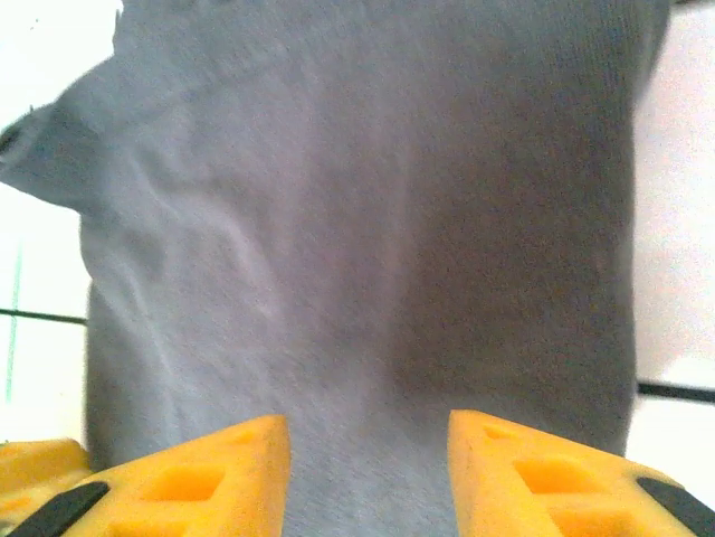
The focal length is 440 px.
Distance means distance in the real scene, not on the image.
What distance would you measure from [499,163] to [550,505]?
95mm

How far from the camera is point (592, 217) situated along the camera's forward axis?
11.5 centimetres

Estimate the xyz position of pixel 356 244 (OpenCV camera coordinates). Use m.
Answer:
(0.000, -0.010, 0.151)

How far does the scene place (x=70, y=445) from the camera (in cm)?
20.6

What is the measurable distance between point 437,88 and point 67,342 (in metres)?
0.25

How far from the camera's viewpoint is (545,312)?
118 mm

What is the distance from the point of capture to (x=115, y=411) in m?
0.21

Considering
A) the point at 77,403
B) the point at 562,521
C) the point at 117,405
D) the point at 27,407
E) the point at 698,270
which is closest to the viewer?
the point at 562,521

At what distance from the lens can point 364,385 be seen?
143 mm

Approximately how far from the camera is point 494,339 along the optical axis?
0.407ft

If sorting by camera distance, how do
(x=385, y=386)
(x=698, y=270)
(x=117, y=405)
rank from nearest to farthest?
(x=698, y=270) < (x=385, y=386) < (x=117, y=405)

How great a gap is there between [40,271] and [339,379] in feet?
0.79

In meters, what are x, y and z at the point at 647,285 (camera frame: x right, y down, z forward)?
(0.075, 0.003, 0.113)

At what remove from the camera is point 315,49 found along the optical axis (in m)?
0.16

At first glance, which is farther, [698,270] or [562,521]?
[698,270]

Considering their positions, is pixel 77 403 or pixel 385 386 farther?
pixel 77 403

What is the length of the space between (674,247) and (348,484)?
4.66 inches

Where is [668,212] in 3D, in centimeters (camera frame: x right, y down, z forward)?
(8.0, -1.6, 11.2)

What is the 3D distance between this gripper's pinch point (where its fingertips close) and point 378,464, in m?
0.06

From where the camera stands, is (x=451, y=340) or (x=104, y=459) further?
(x=104, y=459)

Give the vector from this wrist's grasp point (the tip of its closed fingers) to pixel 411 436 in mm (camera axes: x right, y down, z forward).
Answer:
(15, 16, 42)

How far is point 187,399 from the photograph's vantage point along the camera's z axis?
7.35 inches

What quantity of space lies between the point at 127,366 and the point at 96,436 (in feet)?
0.14

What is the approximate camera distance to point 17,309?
0.29 m

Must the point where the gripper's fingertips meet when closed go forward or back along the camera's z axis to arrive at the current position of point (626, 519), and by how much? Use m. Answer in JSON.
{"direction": "back", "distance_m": 0.037}

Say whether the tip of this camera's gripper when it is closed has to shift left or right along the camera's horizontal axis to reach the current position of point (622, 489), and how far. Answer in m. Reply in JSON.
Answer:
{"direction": "right", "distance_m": 0.034}

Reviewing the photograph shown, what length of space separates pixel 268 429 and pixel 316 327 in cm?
7.4
